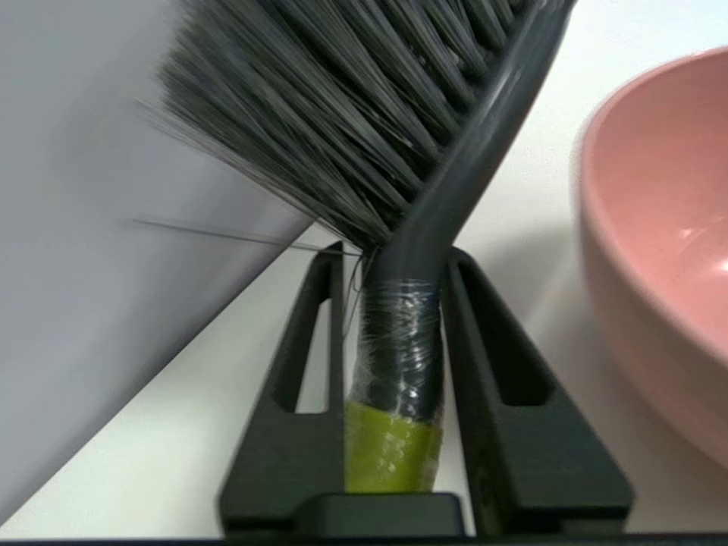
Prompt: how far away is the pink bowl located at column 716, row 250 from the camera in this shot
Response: Estimated at 19.9 cm.

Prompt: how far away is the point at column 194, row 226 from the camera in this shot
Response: Estimated at 20.2 cm.

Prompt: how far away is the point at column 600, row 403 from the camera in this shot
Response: Estimated at 17.0 cm.

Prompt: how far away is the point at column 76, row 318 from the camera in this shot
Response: Estimated at 17.3 cm.

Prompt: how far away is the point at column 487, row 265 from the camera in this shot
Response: Estimated at 22.3 cm.

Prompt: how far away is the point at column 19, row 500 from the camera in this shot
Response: Estimated at 18.0 cm.

